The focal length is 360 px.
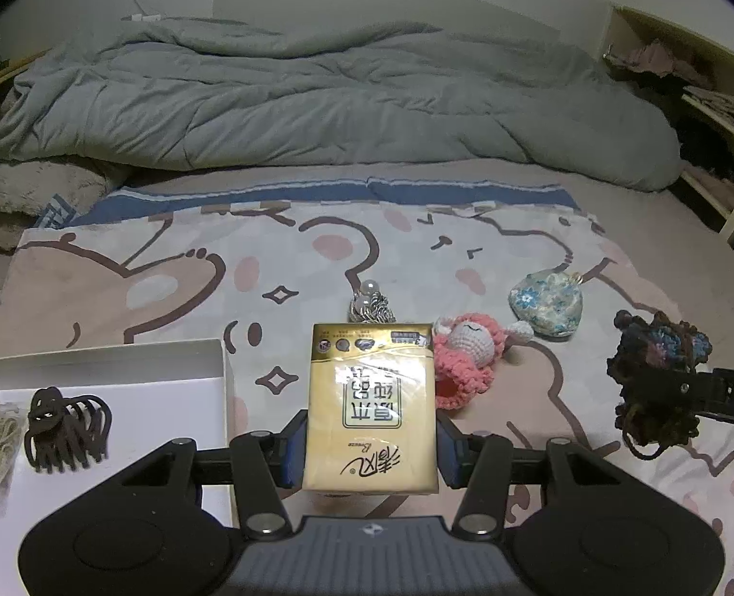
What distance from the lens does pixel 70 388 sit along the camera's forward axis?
10.03 inches

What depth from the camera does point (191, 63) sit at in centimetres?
57.1

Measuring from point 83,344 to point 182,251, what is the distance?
164 millimetres

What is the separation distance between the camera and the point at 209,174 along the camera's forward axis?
0.568 meters

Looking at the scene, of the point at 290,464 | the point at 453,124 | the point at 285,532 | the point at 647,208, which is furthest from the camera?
the point at 647,208

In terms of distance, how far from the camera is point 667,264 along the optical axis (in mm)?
548

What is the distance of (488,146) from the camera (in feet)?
2.250

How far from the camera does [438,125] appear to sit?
2.123 ft

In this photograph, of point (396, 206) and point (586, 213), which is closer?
point (396, 206)

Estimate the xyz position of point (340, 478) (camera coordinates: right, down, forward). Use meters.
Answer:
(-0.010, 0.067, 0.121)

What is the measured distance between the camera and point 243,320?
0.338 m

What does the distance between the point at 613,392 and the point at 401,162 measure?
1.720ft

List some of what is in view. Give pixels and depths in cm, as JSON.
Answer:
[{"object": "tissue pack", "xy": [371, 407], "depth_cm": 13.5}]

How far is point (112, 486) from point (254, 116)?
24.62 inches

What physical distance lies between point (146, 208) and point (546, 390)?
21.75 inches

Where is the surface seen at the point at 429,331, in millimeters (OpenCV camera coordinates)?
(27, 14, 153)

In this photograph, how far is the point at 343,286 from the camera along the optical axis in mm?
382

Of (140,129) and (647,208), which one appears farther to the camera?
(647,208)
